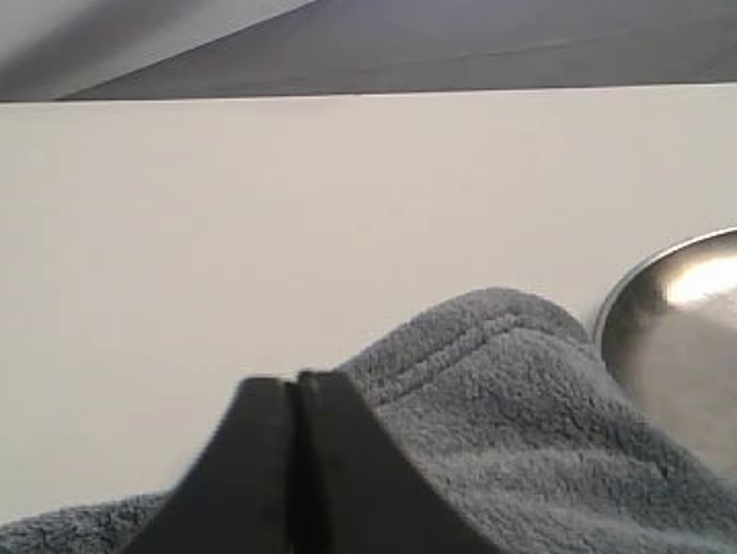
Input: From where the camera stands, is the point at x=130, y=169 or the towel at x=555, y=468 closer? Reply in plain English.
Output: The towel at x=555, y=468 is closer to the camera.
